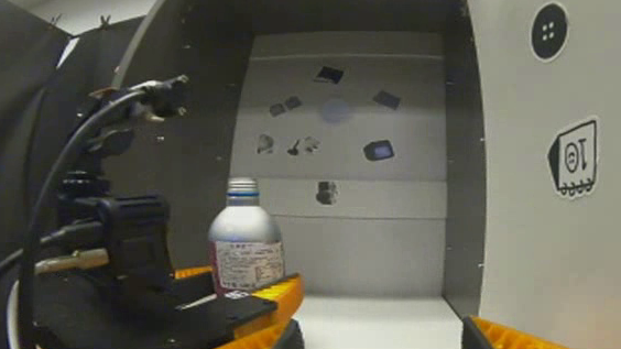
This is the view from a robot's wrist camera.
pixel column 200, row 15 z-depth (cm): 50.2
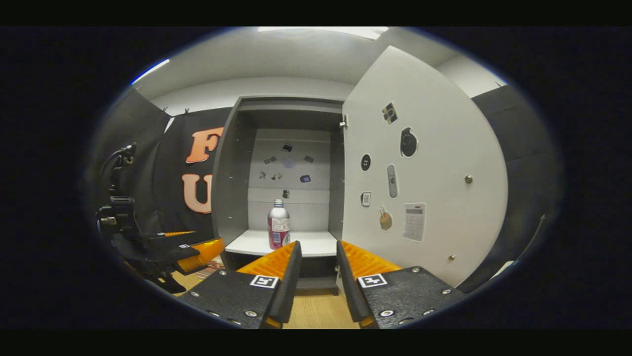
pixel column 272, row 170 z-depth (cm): 77.0
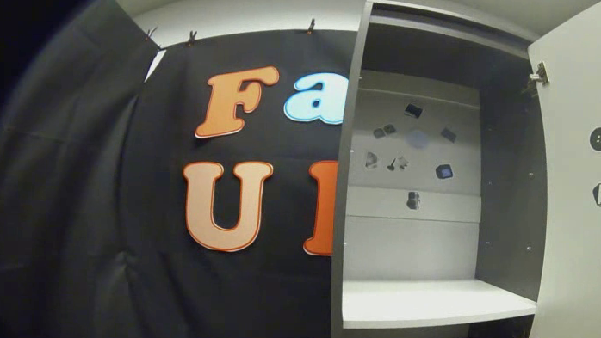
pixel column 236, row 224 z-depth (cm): 83.4
